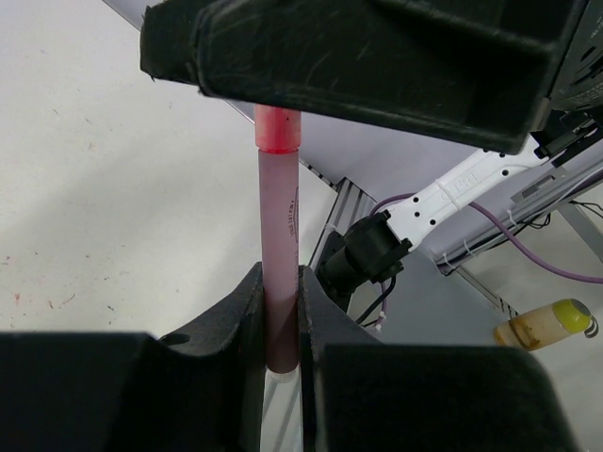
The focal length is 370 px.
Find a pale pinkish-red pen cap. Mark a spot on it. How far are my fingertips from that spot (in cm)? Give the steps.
Where the fingertips would meet: pixel (285, 272), depth ≈ 14.9 cm
Pale pinkish-red pen cap: pixel (277, 124), depth ≈ 9.3 cm
Ahead = object depth − fingertip depth = 9.3 − 14.9 = -5.6 cm
Right of the fingertips ≈ 0.0 cm
Down from the fingertips ≈ -4.4 cm
Total distance = √(ahead² + right² + down²) = √((-5.6)² + 0.0² + (-4.4)²) = 7.1 cm
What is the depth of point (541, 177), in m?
0.678
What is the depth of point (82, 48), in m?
0.566
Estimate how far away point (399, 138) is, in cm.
72.3
